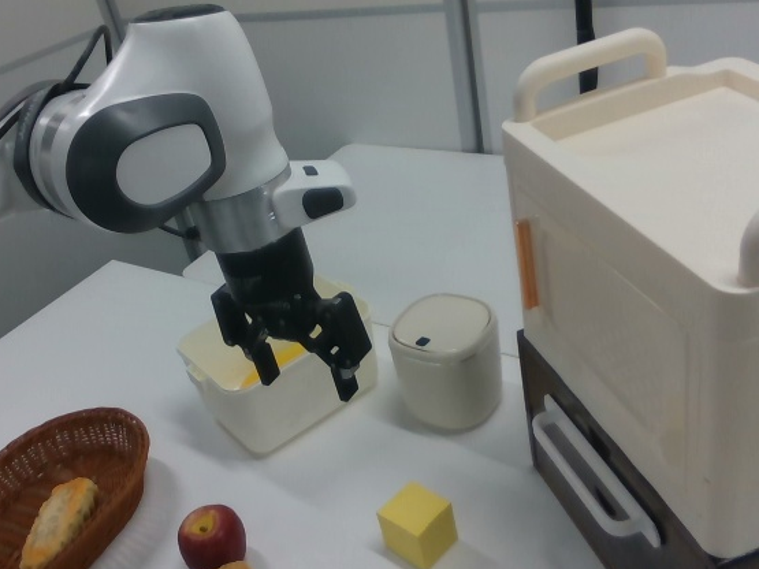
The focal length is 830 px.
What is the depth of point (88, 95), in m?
0.563
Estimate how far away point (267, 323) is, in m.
0.726
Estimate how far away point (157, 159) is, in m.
0.550
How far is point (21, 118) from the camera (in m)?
0.606
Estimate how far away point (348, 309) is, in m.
0.682
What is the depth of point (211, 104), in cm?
58.1
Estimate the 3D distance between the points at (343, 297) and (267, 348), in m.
0.128
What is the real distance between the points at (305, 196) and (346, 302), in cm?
9.7
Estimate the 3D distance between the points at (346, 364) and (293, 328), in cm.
5.4
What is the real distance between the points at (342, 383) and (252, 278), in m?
0.130
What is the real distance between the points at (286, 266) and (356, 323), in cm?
7.8
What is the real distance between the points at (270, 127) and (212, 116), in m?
0.057
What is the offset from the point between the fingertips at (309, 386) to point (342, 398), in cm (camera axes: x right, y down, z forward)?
2.9, 0.7, -3.6
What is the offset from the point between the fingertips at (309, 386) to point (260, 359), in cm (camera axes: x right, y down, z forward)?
-4.6, -2.5, 0.7
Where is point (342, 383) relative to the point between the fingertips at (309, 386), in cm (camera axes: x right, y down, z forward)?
2.9, -0.7, -4.4
